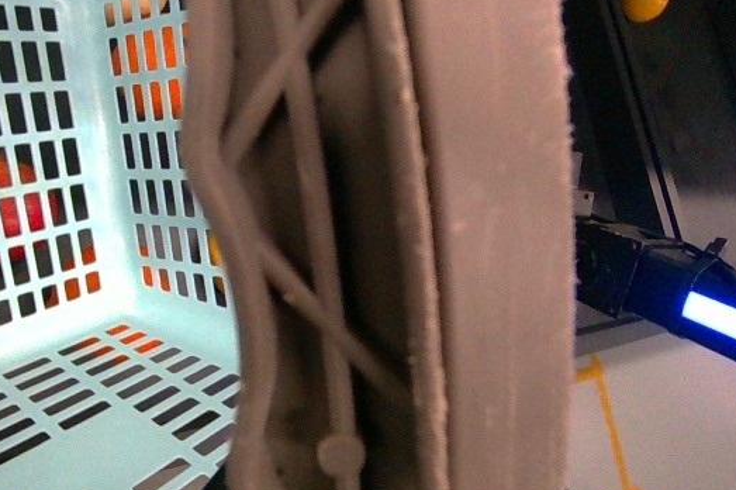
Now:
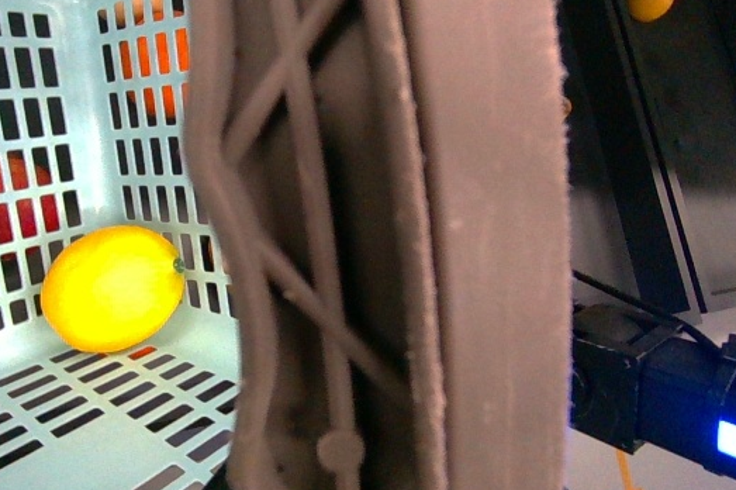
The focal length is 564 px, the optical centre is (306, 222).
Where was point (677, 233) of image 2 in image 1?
[673, 232]
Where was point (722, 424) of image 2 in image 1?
moved
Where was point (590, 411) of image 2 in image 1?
moved
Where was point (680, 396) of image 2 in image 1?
moved
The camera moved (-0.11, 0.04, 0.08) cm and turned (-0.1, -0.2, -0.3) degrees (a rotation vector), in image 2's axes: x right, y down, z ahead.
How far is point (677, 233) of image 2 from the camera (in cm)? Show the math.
Same point in image 1: (673, 232)
Lens distortion: small
Without the rotation = (673, 232) rotated by (0.1, 0.2, 0.3) degrees = (676, 233)
Disparity in x = 676 − 677 = -1 px, too small to triangulate
Estimated depth ≈ 89.9 cm
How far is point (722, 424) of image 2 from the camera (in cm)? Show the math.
Same point in image 1: it moved, so can't triangulate
Estimated depth ≈ 25.5 cm
